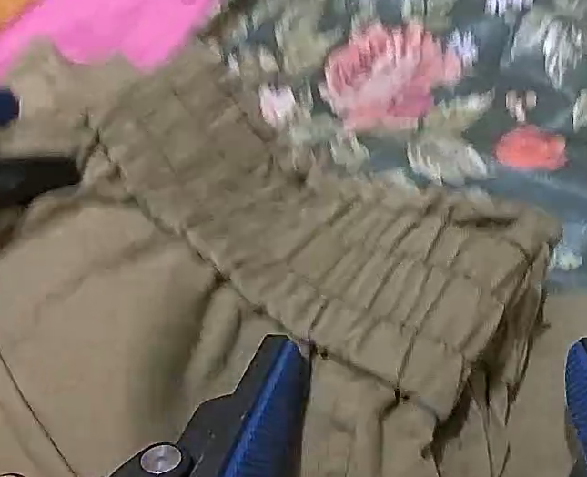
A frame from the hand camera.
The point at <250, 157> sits 0.19 m from the camera.
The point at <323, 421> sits 0.13 m from the camera.
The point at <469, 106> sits 0.22 m from the camera.
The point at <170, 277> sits 0.16 m from the camera.
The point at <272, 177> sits 0.18 m from the camera.
